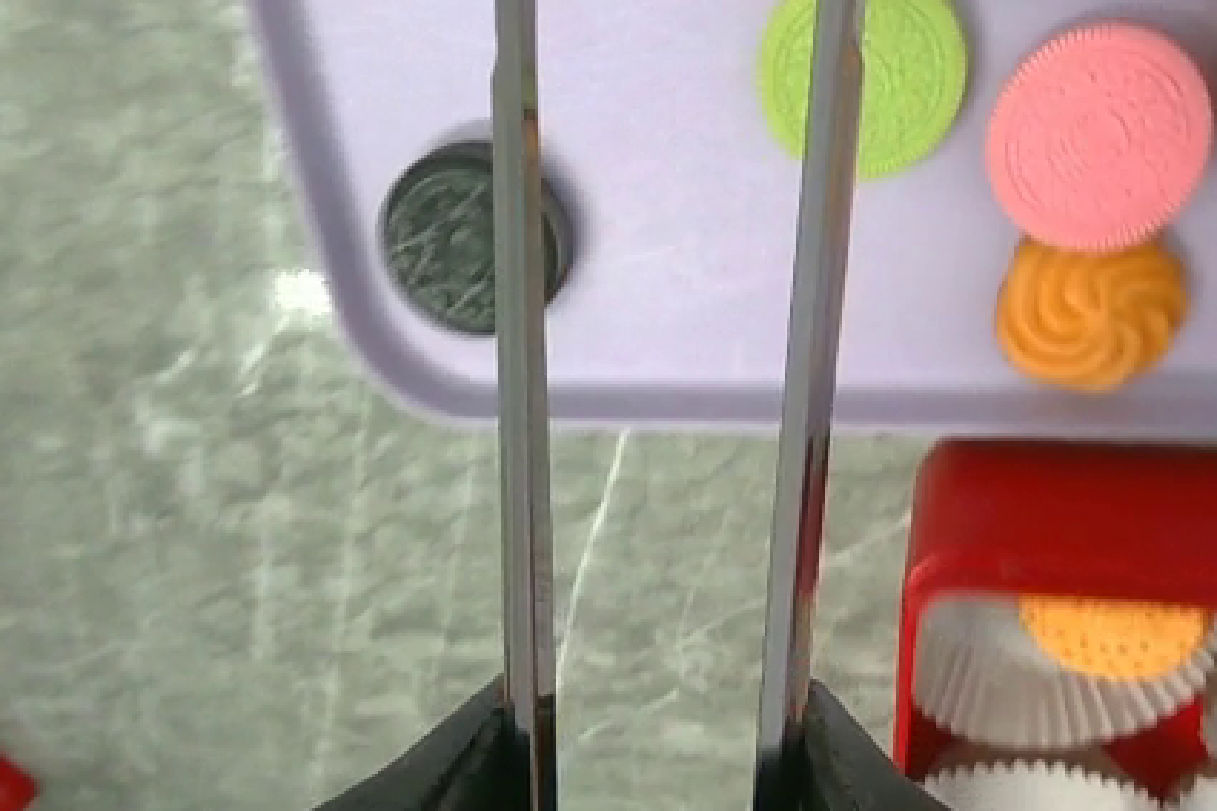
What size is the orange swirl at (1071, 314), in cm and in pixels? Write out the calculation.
Actual span: about 4.0 cm
Edges: (997, 313), (1183, 318)
Apparent span = sqrt((1183 - 997)^2 + (318 - 313)^2) = 186 px
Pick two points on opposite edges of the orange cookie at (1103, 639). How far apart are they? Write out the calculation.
Actual span: about 4.2 cm
Edges: (1030, 635), (1201, 646)
Apparent span = sqrt((1201 - 1030)^2 + (646 - 635)^2) = 171 px
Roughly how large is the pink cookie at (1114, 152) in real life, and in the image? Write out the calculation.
Actual span: about 4.3 cm
Edges: (1025, 63), (1174, 212)
Apparent span = sqrt((1174 - 1025)^2 + (212 - 63)^2) = 211 px
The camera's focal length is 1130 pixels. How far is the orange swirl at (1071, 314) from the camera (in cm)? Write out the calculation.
Distance = focal length * actual span / apparent span = 1130 * 4.0 / 186 = 24.3 cm
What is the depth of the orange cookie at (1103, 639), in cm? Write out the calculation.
Distance = focal length * actual span / apparent span = 1130 * 4.2 / 171 = 27.8 cm
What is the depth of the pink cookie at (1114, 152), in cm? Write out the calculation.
Distance = focal length * actual span / apparent span = 1130 * 4.3 / 211 = 23.0 cm
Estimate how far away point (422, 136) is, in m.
0.272
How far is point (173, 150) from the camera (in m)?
0.291
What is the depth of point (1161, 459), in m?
0.273
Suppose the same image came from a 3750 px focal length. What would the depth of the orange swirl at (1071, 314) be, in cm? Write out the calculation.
Distance = focal length * actual span / apparent span = 3750 * 4.0 / 186 = 80.6 cm
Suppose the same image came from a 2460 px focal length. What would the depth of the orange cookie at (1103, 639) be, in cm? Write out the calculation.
Distance = focal length * actual span / apparent span = 2460 * 4.2 / 171 = 60.4 cm
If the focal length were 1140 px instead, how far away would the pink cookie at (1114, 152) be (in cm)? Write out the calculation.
Distance = focal length * actual span / apparent span = 1140 * 4.3 / 211 = 23.2 cm
